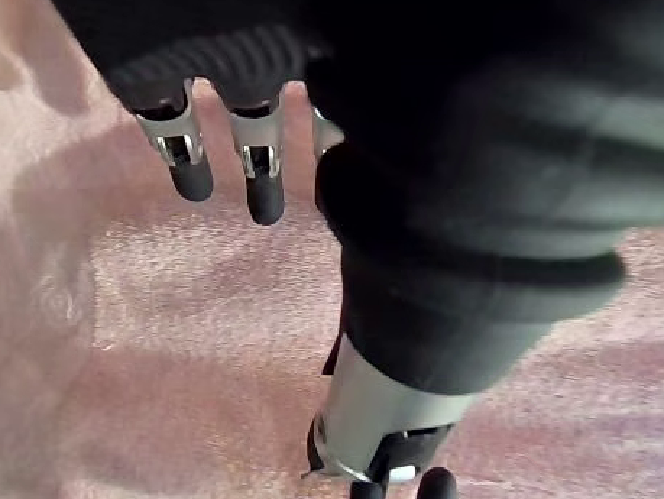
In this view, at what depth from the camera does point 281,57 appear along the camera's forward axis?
0.264ft

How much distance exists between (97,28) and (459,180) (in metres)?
0.07

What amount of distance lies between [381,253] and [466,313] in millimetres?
17

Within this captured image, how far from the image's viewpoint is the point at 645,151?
5.7cm

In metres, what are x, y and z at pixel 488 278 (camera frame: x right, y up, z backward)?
(0.024, -0.005, -0.067)

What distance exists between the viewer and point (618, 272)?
7.0 centimetres

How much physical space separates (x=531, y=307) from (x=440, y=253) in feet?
0.06

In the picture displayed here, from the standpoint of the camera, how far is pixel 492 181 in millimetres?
59

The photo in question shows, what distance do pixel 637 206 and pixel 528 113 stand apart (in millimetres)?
23

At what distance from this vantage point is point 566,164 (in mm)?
57

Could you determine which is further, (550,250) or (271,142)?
(271,142)

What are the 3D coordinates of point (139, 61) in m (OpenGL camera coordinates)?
(-0.036, 0.035, -0.084)

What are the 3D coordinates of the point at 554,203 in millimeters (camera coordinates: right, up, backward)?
(30, 6, -60)

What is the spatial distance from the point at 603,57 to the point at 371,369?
0.07 meters

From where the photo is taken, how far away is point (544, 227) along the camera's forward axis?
0.06 metres

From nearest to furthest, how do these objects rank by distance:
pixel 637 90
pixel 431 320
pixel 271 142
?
pixel 637 90
pixel 431 320
pixel 271 142

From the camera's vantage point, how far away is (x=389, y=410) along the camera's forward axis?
99 millimetres

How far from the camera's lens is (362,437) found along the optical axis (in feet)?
0.37

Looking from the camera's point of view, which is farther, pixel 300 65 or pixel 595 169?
pixel 300 65

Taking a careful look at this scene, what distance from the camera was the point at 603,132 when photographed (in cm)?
5.4

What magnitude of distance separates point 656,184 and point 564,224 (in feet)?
0.04

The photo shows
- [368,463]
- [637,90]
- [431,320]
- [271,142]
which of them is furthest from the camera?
[271,142]
